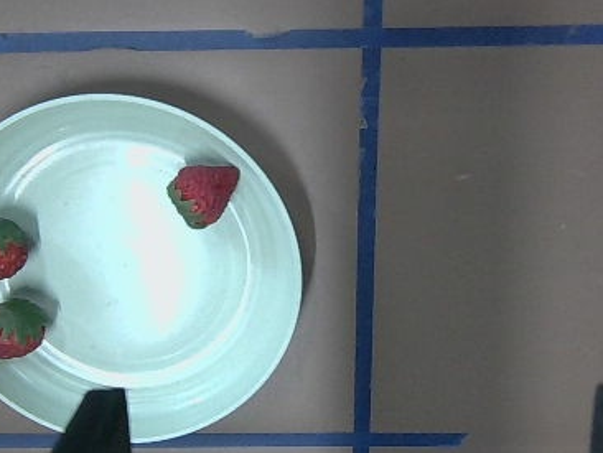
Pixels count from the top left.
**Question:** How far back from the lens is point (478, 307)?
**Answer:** 43.4 cm

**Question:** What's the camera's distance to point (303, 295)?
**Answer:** 43.5 cm

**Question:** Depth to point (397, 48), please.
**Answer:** 39.0 cm

